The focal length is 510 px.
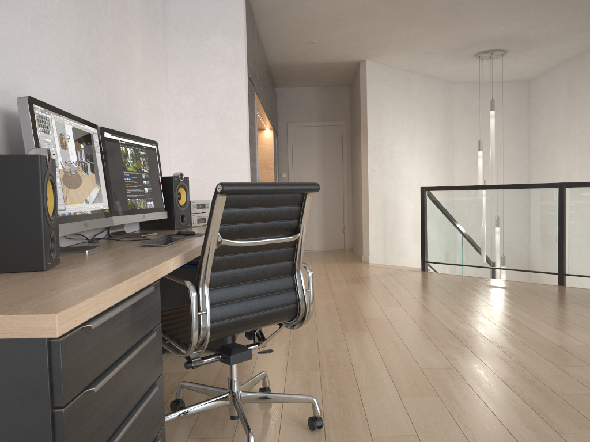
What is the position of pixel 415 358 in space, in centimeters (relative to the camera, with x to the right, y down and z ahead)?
(69, 78, 291)

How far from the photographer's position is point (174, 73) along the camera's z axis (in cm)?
385

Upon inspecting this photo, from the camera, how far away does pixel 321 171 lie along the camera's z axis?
8.43m

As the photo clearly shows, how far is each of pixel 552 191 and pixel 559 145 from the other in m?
2.80

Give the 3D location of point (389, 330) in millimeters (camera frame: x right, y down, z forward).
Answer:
(650, 752, 3503)

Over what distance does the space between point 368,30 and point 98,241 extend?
4.18 m

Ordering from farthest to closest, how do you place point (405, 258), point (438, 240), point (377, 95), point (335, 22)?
1. point (405, 258)
2. point (377, 95)
3. point (438, 240)
4. point (335, 22)

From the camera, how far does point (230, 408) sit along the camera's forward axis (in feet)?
6.63

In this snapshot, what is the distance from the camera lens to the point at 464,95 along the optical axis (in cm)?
831

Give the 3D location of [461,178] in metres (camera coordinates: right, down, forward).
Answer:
(2.73, -0.69, 8.38)

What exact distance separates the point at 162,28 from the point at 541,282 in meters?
6.84

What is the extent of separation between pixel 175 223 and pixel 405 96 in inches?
205

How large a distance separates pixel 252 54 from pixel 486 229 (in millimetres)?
3073

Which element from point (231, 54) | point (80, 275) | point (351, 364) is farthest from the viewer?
point (231, 54)

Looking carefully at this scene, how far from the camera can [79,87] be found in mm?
2363

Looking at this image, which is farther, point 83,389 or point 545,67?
point 545,67

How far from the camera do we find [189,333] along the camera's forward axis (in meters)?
1.90

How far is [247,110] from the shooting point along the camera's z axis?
3.92m

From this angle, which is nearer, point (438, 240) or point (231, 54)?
point (231, 54)

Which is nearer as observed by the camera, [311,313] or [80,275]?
[80,275]

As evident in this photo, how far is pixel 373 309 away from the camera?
4132 mm

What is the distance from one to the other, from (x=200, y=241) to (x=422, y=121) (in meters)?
6.13

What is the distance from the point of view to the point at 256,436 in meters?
2.01
